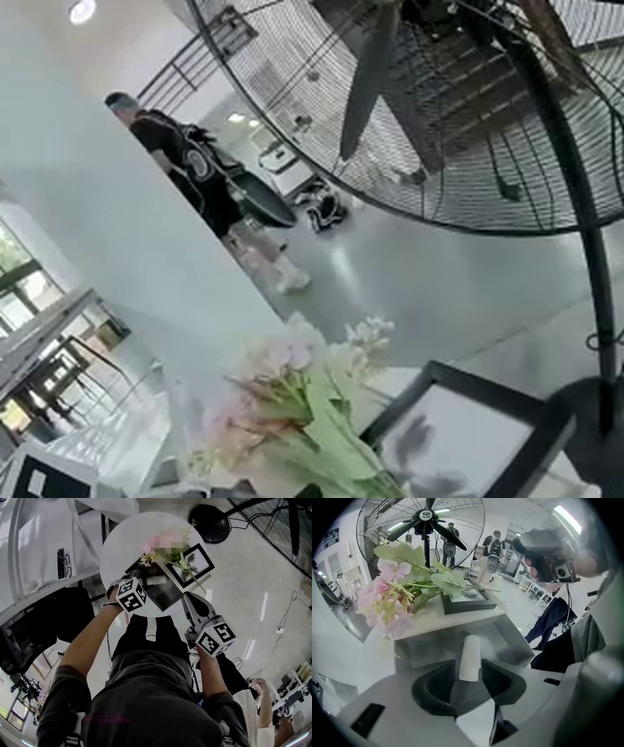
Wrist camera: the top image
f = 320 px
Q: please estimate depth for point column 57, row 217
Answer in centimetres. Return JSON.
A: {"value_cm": 56.1}
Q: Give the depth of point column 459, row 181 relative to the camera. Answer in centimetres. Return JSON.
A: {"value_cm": 57.1}
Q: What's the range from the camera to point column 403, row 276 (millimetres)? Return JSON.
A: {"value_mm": 1646}
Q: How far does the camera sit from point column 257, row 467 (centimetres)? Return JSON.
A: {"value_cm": 23.7}
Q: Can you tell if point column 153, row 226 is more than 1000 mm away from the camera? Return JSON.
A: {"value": false}
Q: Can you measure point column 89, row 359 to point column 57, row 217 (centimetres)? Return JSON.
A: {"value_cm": 335.6}
